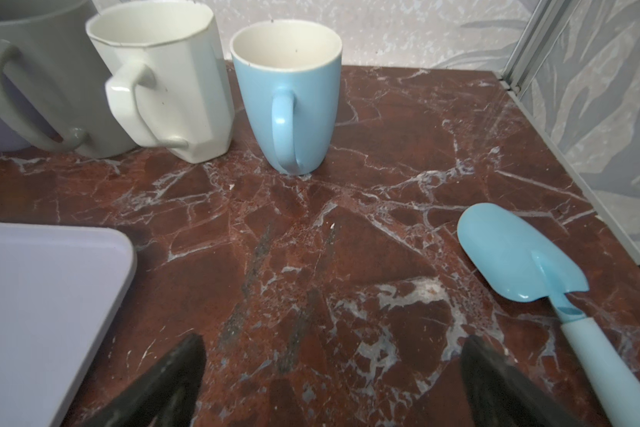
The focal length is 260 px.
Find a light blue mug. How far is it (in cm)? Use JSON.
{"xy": [285, 54], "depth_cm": 23.0}
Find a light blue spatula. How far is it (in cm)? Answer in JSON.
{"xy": [526, 269], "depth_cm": 18.3}
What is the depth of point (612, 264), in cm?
20.8
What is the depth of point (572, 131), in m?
0.35
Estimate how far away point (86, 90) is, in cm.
21.7
